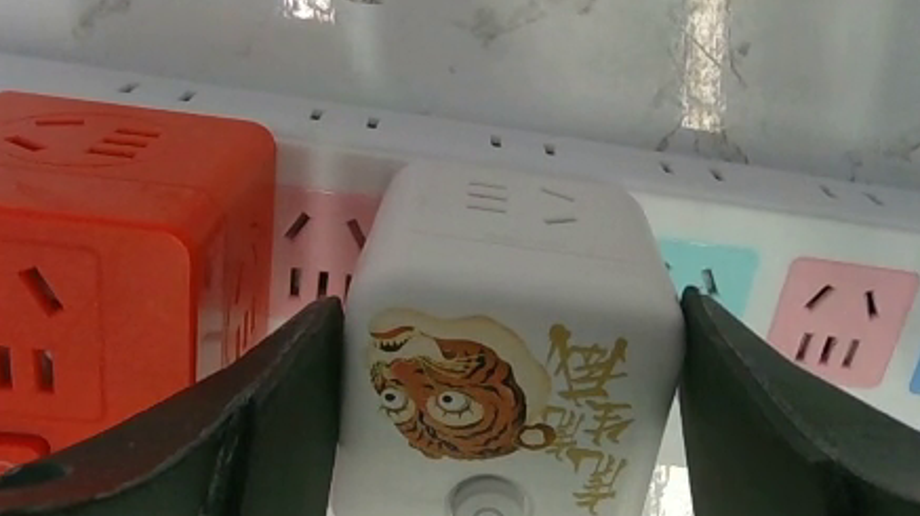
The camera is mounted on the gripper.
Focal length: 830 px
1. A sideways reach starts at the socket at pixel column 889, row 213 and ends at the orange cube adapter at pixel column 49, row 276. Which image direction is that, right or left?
left
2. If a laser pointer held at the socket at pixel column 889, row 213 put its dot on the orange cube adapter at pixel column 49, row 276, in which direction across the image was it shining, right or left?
left
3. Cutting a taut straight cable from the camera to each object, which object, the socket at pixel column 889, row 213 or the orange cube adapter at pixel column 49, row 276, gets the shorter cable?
the orange cube adapter
